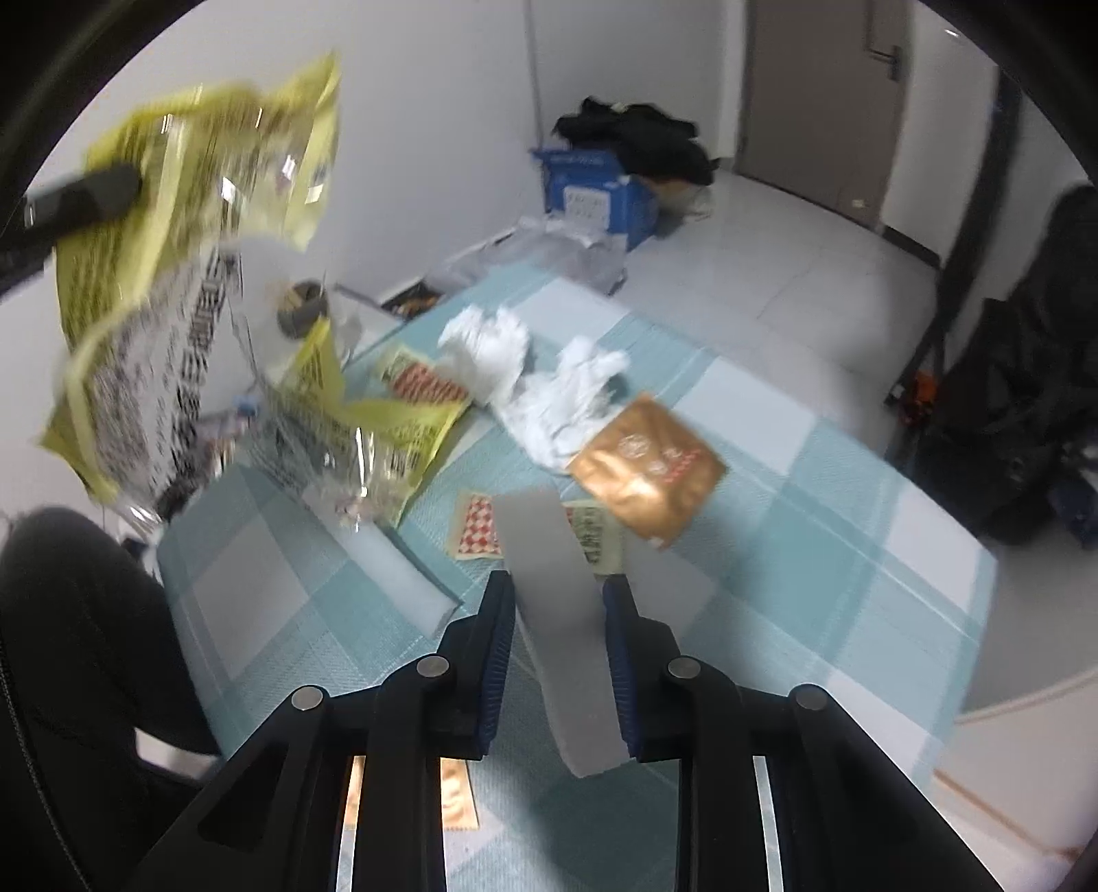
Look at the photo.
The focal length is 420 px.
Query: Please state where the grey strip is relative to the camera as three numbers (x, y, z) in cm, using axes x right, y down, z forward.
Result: (0.4, 5.3, 10.4)
